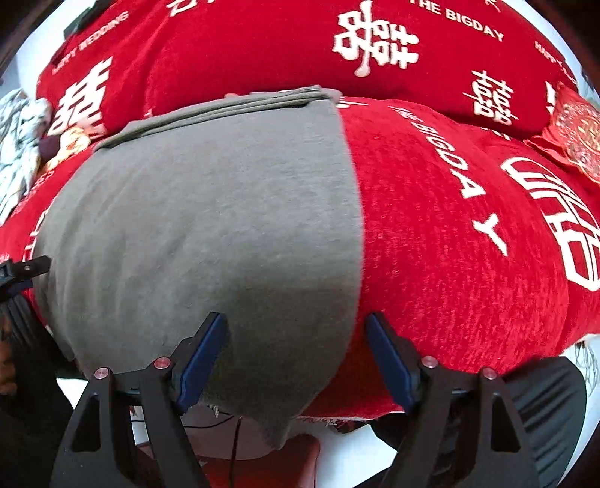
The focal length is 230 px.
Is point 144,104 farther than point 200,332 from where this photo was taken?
Yes

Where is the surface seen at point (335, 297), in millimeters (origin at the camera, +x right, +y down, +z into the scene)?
(20, 21, 112)

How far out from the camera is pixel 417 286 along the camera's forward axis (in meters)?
0.116

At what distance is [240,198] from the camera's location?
0.464 feet

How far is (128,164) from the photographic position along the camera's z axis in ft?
0.648

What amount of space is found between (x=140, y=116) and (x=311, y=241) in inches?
26.98

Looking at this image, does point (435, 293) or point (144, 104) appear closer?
point (435, 293)

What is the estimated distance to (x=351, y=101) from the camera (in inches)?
13.18

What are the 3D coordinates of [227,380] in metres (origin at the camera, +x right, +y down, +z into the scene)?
(-0.037, 0.068, 0.110)

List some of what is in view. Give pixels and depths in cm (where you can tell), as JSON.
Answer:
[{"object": "red embroidered pouch", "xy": [574, 139]}, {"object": "white patterned garment", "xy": [18, 150]}, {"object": "red cloth", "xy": [468, 244], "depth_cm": 12.3}, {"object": "red stool", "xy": [288, 463]}]

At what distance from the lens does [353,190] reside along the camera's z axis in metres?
0.135

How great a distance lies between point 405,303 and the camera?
0.114 meters

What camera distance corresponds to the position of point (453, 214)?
13.3 centimetres

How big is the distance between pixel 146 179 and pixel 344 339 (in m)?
0.202

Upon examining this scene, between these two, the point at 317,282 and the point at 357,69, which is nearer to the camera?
the point at 317,282

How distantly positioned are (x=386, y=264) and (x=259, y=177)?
0.099m

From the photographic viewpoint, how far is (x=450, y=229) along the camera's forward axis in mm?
128

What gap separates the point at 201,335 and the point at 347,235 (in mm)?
87
